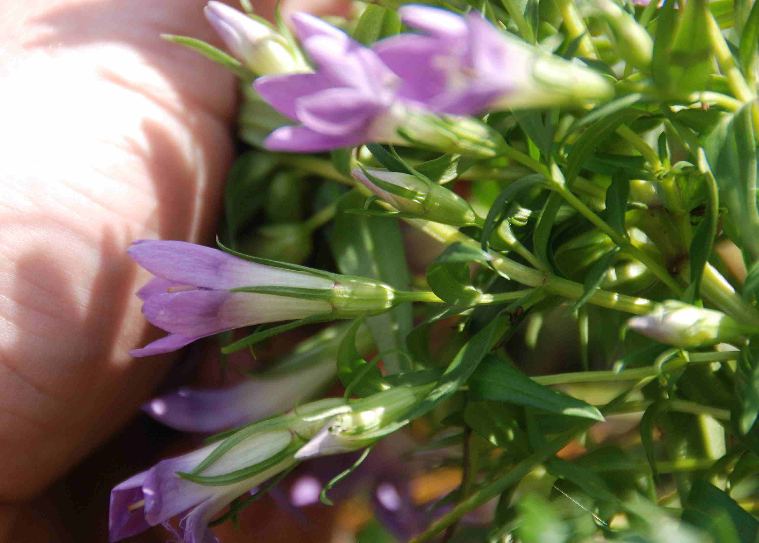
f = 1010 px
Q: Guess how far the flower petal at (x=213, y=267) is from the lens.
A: 0.114 m.
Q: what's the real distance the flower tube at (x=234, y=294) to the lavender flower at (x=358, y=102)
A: 0.034 m.
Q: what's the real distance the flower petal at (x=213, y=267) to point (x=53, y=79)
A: 0.062 m.
